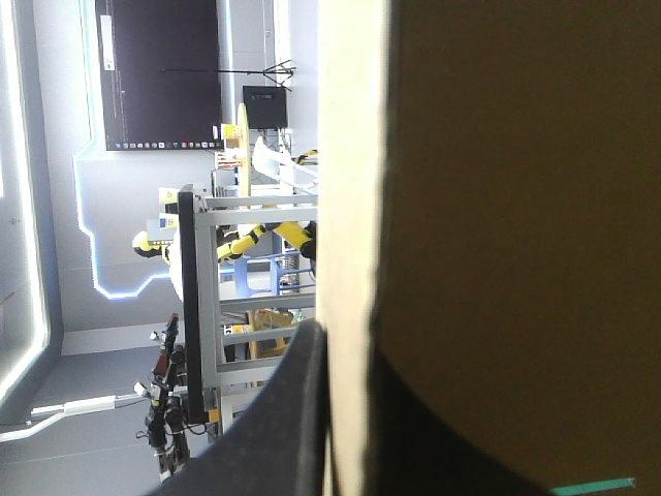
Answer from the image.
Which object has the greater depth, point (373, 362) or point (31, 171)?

Point (31, 171)

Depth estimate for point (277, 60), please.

4.90 m

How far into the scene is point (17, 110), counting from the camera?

4.50 m

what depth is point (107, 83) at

4.79 m

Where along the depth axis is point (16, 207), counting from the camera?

4.58 m

